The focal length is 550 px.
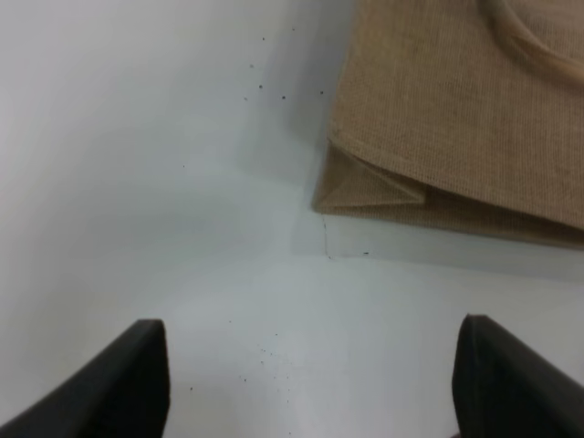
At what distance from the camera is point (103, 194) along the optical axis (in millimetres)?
421

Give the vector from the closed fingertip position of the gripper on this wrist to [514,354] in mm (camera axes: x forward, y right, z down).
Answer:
(-22, 36, -6)

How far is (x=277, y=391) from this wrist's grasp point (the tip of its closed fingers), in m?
0.242

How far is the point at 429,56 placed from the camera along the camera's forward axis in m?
0.429

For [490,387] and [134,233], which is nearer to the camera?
[490,387]

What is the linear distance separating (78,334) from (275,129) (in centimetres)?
21.7

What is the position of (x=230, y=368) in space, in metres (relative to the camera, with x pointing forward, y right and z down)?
(0.358, -0.043, 0.094)

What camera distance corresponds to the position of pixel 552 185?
0.384m

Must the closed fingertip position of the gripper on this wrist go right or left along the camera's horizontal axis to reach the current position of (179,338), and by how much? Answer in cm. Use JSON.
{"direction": "left", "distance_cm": 8.1}

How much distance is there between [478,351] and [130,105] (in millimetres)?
416

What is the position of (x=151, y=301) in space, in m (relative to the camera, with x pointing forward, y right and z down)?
(0.379, -0.100, 0.054)

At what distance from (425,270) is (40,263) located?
27.2 cm

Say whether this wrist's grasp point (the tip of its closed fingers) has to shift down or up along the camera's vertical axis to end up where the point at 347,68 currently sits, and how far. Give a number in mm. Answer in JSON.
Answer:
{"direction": "up", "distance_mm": 142}

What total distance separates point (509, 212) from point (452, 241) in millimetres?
45

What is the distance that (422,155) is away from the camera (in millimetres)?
379

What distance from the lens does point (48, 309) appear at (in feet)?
1.224

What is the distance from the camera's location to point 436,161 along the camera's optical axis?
1.243 ft

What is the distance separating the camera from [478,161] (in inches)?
15.28

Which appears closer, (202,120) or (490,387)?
(490,387)

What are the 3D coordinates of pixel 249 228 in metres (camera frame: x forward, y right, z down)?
(0.411, -0.035, 0.005)

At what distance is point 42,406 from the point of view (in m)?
0.087

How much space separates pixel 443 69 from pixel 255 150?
0.516ft

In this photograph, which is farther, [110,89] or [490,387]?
[110,89]

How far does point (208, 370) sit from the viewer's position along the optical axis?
357 millimetres

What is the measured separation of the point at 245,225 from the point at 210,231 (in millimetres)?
26
